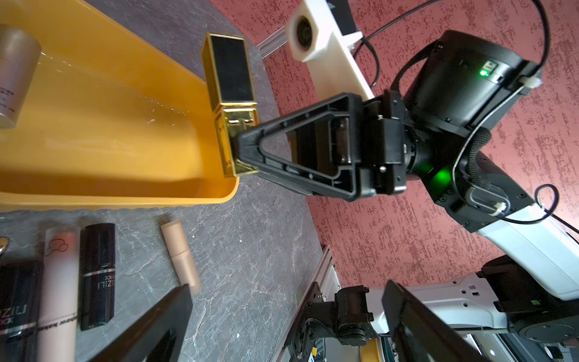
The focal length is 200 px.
how far left-right is the beige tube at (173, 234) relative to the hand
Report lengths in m.
Answer:
left 0.131 m
In the direction the gripper is pointing, how far off is the beige tube at (173, 234) in m?
Answer:
0.120 m
